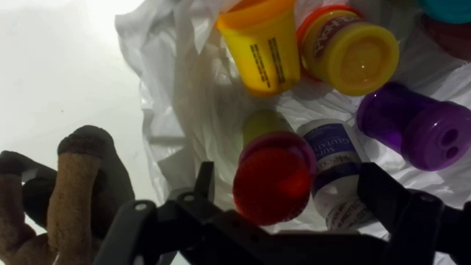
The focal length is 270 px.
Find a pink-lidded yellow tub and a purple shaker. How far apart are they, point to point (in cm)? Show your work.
Pink-lidded yellow tub: at (264, 123), depth ≈ 18.8 cm
Purple shaker: at (416, 125), depth ≈ 16.7 cm
Offset in the image plane ≈ 9.1 cm
Depth offset = 18.8 - 16.7 = 2.1 cm
Total distance = √(offset in the image plane² + depth offset²) = √(9.1² + 2.1²) = 9.3 cm
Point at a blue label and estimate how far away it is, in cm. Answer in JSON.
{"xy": [331, 147], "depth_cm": 18.0}
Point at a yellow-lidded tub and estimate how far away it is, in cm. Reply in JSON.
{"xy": [353, 55], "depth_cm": 14.5}
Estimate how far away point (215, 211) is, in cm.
10.6
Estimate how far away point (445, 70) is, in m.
0.203
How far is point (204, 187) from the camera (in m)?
0.128
